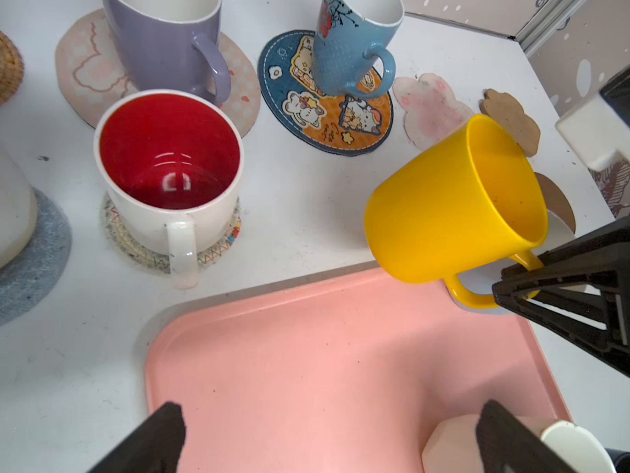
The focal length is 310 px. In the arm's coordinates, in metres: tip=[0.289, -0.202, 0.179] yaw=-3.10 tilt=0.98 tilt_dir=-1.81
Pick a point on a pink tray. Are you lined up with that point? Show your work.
Pink tray: at (316, 377)
Going straight down, the gripper lands at: (246, 405)
Error right in the image ≈ 0.056 m
Error up in the image ≈ 0.019 m
Image right, in the arm's axes = (cos(yaw), sin(yaw)) = (cos(-3.10), sin(-3.10)) = (-0.999, -0.042)
Image up, in the arm's axes = (-sin(yaw), cos(yaw)) = (0.042, -0.999)
Move = error right × image right + error up × image up = 0.056 × (-0.999, -0.042) + 0.019 × (0.042, -0.999) = (-0.055, -0.021) m
New position = tip + move = (0.289, -0.202) + (-0.055, -0.021) = (0.234, -0.223) m
Distance to move = √((-0.055)² + (-0.021)²) = 0.059 m
Lined up (within 0.02 m)? 0.059 ≥ 0.02, so no
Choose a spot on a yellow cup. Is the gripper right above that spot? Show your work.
Yellow cup: at (457, 213)
Going straight down, the gripper lands at: (246, 405)
Error right in the image ≈ 0.085 m
Error up in the image ≈ 0.092 m
Image right, in the arm's axes = (cos(yaw), sin(yaw)) = (cos(-3.10), sin(-3.10)) = (-0.999, -0.042)
Image up, in the arm's axes = (-sin(yaw), cos(yaw)) = (0.042, -0.999)
Move = error right × image right + error up × image up = 0.085 × (-0.999, -0.042) + 0.092 × (0.042, -0.999) = (-0.081, -0.095) m
New position = tip + move = (0.289, -0.202) + (-0.081, -0.095) = (0.208, -0.297) m
Distance to move = √((-0.081)² + (-0.095)²) = 0.125 m
Lined up (within 0.02 m)? 0.125 ≥ 0.02, so no
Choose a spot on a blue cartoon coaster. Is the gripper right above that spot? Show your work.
Blue cartoon coaster: at (344, 125)
Going straight down, the gripper lands at: (246, 405)
Error right in the image ≈ 0.086 m
Error up in the image ≈ 0.283 m
Image right, in the arm's axes = (cos(yaw), sin(yaw)) = (cos(-3.10), sin(-3.10)) = (-0.999, -0.042)
Image up, in the arm's axes = (-sin(yaw), cos(yaw)) = (0.042, -0.999)
Move = error right × image right + error up × image up = 0.086 × (-0.999, -0.042) + 0.283 × (0.042, -0.999) = (-0.074, -0.286) m
New position = tip + move = (0.289, -0.202) + (-0.074, -0.286) = (0.215, -0.488) m
Distance to move = √((-0.074)² + (-0.286)²) = 0.295 m
Lined up (within 0.02 m)? 0.295 ≥ 0.02, so no
